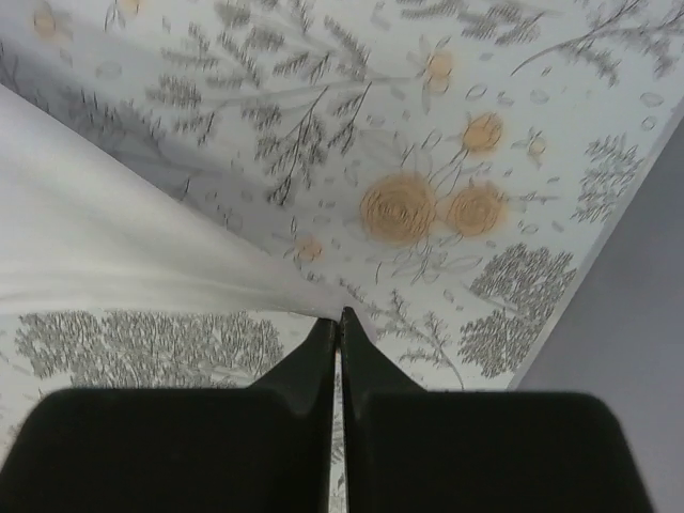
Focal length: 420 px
In camera coordinates, the point at 223,159 has a depth of 0.205 m.
Along the camera's viewing axis, the point at 362,216 is 0.220 m out.
The point at 362,216 and the point at 223,159 sit about 0.075 m from each other.
The range from the camera to the point at 76,37 is 0.181 m.
In camera coordinates, the point at 187,152 has a depth of 0.203 m.
The distance of the point at 76,37 from the point at 436,292 is about 0.214 m.
The point at 436,292 has a depth from the camera of 0.240 m.
